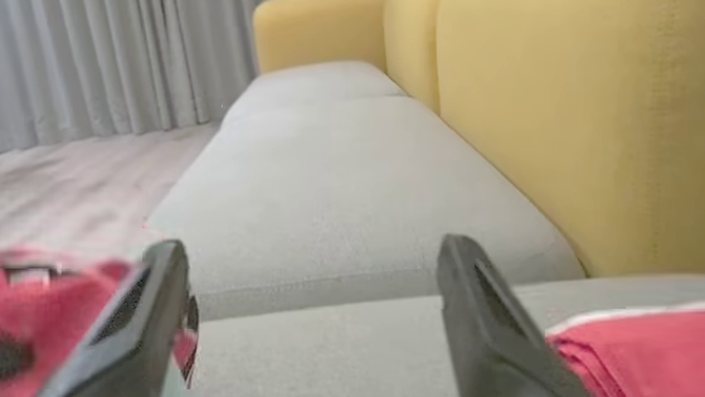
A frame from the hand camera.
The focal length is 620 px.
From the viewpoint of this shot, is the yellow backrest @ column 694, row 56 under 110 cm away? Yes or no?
Yes
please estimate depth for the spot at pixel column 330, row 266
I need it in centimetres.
Approximately 66.7 cm
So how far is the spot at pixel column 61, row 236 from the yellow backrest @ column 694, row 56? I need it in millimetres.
Approximately 1919 mm
